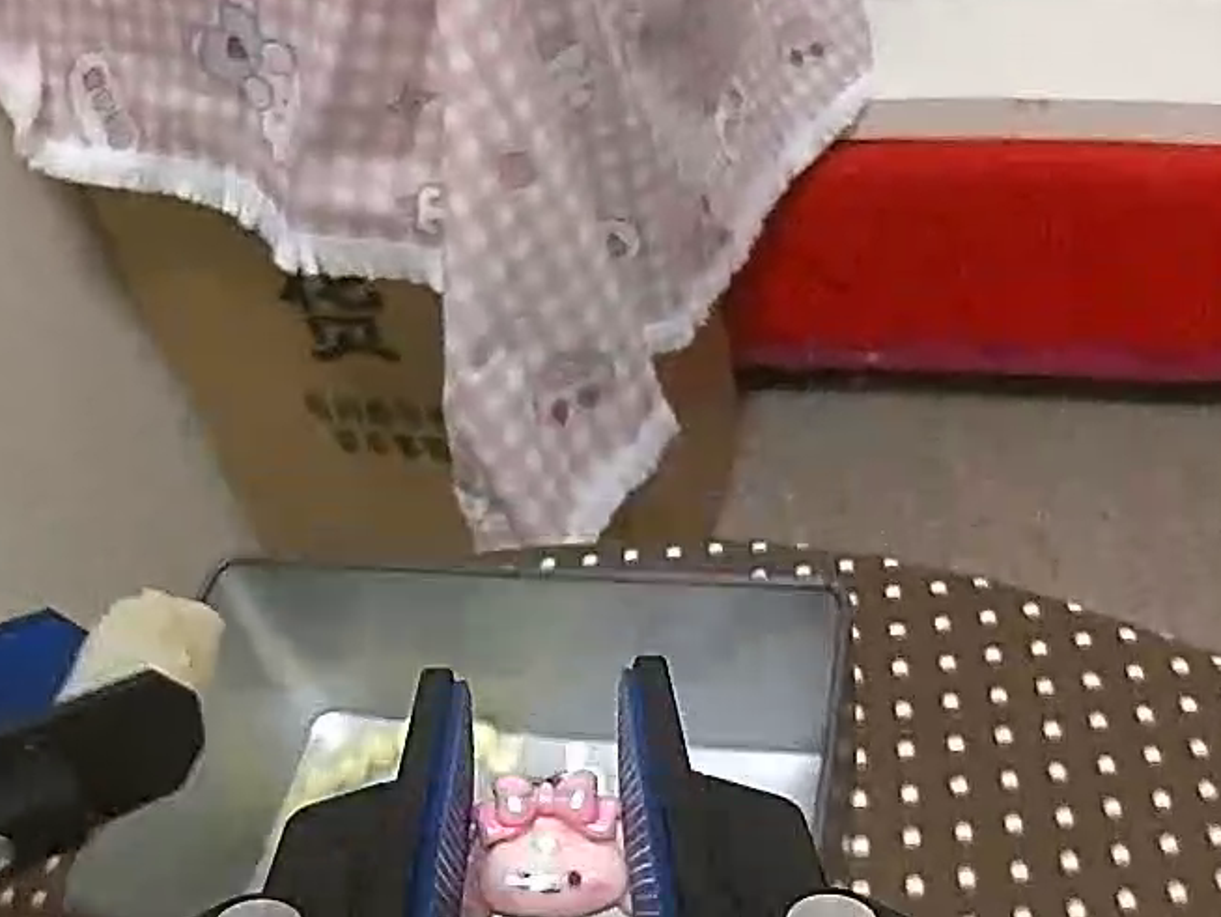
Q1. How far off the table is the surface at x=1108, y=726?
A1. 0.0 in

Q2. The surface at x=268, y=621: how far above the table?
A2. 2.0 in

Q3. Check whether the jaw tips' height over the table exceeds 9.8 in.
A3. no

